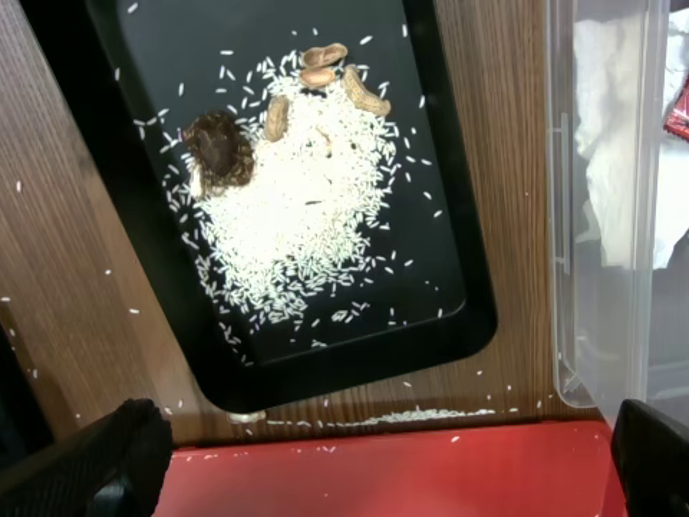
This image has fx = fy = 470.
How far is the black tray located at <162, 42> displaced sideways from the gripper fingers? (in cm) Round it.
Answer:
13 cm left
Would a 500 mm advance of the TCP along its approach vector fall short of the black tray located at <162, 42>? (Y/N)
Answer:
N
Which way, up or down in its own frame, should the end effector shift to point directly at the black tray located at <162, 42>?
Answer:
up
